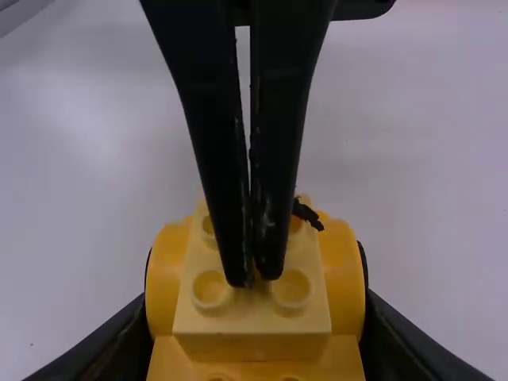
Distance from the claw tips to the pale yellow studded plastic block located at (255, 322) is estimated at 3.4 cm.
